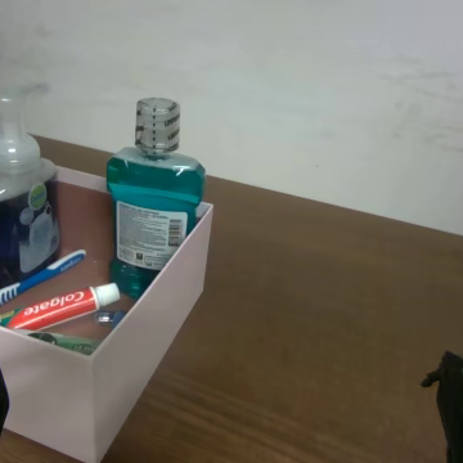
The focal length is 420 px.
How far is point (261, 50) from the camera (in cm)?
55.1
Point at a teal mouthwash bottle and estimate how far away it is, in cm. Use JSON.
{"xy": [153, 175], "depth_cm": 31.6}
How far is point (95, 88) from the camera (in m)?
0.659
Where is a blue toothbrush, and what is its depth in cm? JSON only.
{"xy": [5, 295], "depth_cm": 35.5}
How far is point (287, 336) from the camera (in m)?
0.357
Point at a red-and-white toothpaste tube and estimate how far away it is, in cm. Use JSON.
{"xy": [79, 302], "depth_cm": 34.4}
